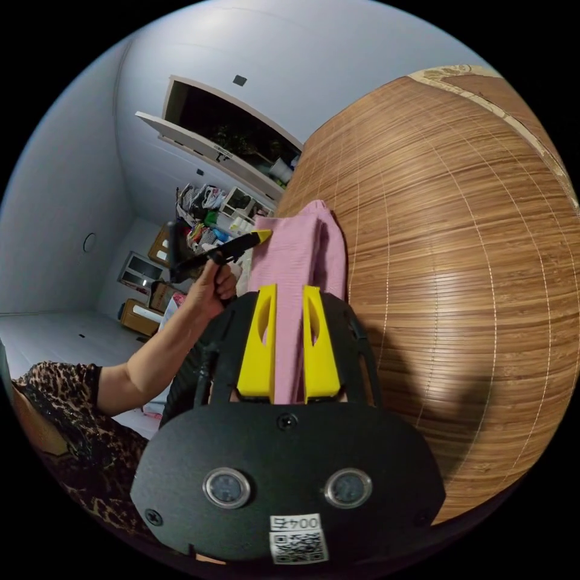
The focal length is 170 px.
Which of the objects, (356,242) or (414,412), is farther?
(356,242)

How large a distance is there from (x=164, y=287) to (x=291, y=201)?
5.035 m

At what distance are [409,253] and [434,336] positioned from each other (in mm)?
124

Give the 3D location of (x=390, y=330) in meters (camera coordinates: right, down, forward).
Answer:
(0.131, 0.048, 0.199)

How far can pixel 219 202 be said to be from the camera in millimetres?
2421

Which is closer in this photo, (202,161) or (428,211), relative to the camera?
(428,211)

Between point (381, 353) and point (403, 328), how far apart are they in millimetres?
43

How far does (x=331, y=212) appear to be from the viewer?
40.1 centimetres

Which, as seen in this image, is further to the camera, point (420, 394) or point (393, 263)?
point (393, 263)

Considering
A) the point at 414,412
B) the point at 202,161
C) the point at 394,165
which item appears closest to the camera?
the point at 414,412

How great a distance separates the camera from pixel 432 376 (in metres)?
0.135

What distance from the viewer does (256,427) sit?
0.143 ft

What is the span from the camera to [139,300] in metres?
3.905

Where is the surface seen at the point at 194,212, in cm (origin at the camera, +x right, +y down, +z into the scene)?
(-175.1, -146.4, 253.9)

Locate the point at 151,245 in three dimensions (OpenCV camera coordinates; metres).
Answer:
(-4.487, -1.572, 4.196)

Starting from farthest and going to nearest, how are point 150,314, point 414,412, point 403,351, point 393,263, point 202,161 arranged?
1. point 150,314
2. point 202,161
3. point 393,263
4. point 403,351
5. point 414,412

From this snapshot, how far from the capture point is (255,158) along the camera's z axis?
280.1cm

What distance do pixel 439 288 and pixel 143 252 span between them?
6521mm

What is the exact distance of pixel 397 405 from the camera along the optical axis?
152 millimetres

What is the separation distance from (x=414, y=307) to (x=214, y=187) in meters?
3.331

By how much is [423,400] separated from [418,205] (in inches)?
11.34

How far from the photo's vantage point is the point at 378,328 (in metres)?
0.214

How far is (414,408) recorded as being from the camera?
0.135 metres
